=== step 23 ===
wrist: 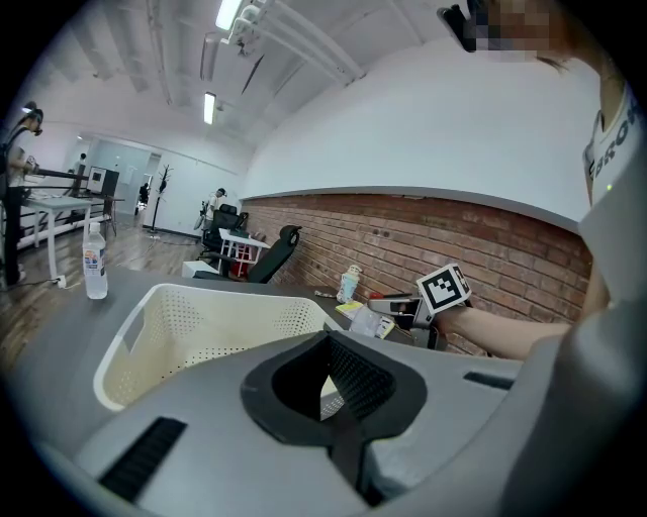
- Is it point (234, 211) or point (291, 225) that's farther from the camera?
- Point (234, 211)
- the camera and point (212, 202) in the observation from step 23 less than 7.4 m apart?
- Yes
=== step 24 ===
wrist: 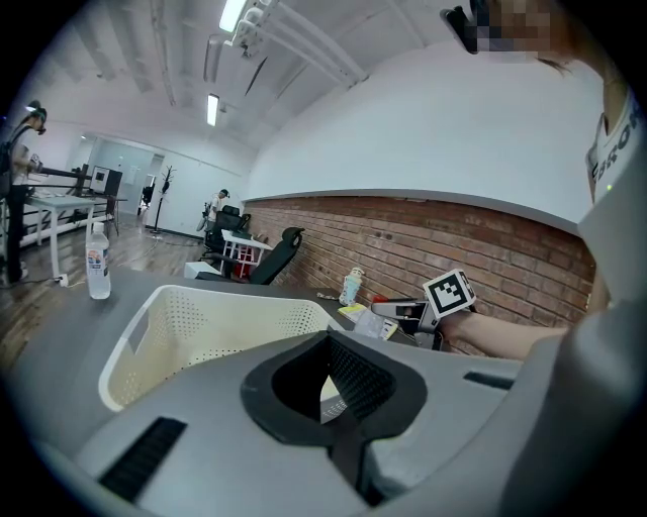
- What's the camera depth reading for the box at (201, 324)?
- 0.26 m
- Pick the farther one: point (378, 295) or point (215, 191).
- Point (215, 191)
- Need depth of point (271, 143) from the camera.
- 2.89 m
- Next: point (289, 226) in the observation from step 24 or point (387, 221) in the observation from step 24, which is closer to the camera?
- Point (387, 221) in the observation from step 24
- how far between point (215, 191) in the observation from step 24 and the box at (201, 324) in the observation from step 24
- 4.83 m
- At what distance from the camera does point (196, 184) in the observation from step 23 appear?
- 3.23 m
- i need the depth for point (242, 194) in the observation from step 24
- 3.90 m
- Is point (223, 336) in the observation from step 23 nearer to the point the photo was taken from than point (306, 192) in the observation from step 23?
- Yes
